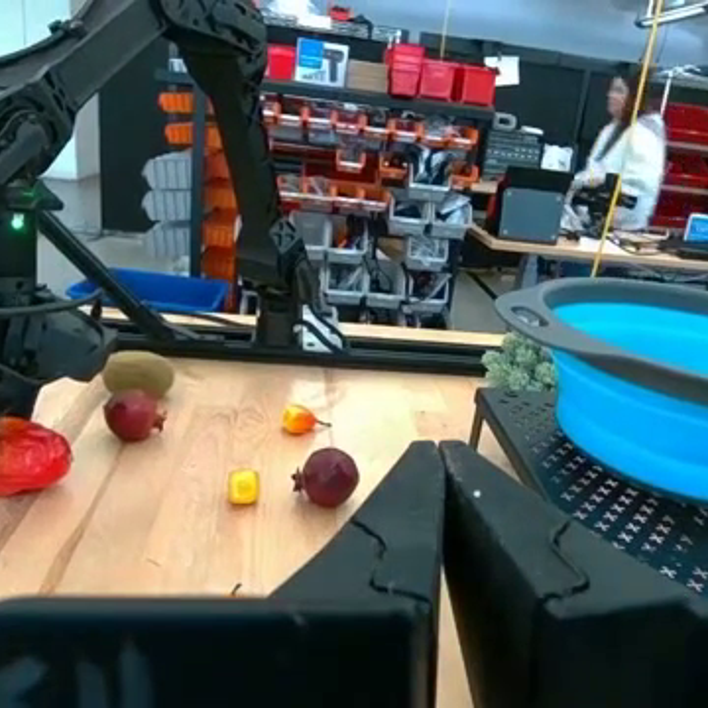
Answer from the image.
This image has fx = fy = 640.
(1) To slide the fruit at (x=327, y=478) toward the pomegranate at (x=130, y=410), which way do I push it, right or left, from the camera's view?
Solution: left
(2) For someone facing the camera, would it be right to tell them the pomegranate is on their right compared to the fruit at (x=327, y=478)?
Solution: yes
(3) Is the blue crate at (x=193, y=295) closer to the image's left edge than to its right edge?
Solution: yes
